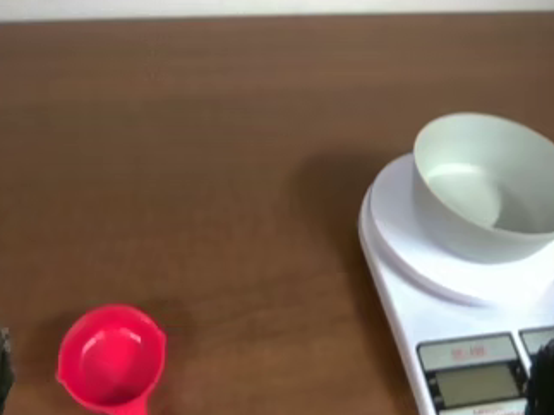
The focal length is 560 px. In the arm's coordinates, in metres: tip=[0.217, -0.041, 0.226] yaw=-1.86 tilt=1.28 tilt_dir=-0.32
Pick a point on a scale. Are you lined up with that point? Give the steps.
Scale: pixel (477, 314)
Where the gripper would land if it went straight down: below the picture
Error right in the picture ≈ 0.155 m
Error up in the picture ≈ 0.159 m
Picture right, in the arm's axes = (cos(yaw), sin(yaw)) = (cos(-1.86), sin(-1.86)) = (-0.285, -0.958)
Picture up, in the arm's axes = (-sin(yaw), cos(yaw)) = (0.958, -0.285)
Move = error right × picture right + error up × picture up = 0.155 × (-0.285, -0.958) + 0.159 × (0.958, -0.285) = (0.108, -0.194) m
New position = tip + move = (0.217, -0.041) + (0.108, -0.194) = (0.325, -0.235) m
Length of the move = √(0.108² + (-0.194)²) = 0.222 m
Lined up (within 0.02 m)? 0.222 ≥ 0.02, so no
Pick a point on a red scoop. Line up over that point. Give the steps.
Red scoop: pixel (115, 342)
Where the gripper would land if it went straight down: below the picture
Error right in the picture ≈ -0.076 m
Error up in the picture ≈ 0.128 m
Picture right, in the arm's axes = (cos(yaw), sin(yaw)) = (cos(-1.86), sin(-1.86)) = (-0.285, -0.958)
Picture up, in the arm's axes = (-sin(yaw), cos(yaw)) = (0.958, -0.285)
Move = error right × picture right + error up × picture up = -0.076 × (-0.285, -0.958) + 0.128 × (0.958, -0.285) = (0.144, 0.036) m
New position = tip + move = (0.217, -0.041) + (0.144, 0.036) = (0.361, -0.005) m
Length of the move = √(0.144² + 0.036²) = 0.148 m
Lined up already (within 0.02 m)? 0.148 ≥ 0.02, so no
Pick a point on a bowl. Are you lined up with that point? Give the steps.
Bowl: pixel (501, 186)
Where the gripper would land if it went straight down: below the picture
Error right in the picture ≈ 0.193 m
Error up in the picture ≈ 0.261 m
Picture right, in the arm's axes = (cos(yaw), sin(yaw)) = (cos(-1.86), sin(-1.86)) = (-0.285, -0.958)
Picture up, in the arm's axes = (-sin(yaw), cos(yaw)) = (0.958, -0.285)
Move = error right × picture right + error up × picture up = 0.193 × (-0.285, -0.958) + 0.261 × (0.958, -0.285) = (0.195, -0.259) m
New position = tip + move = (0.217, -0.041) + (0.195, -0.259) = (0.412, -0.300) m
Length of the move = √(0.195² + (-0.259)²) = 0.324 m
Lined up (within 0.02 m)? 0.324 ≥ 0.02, so no
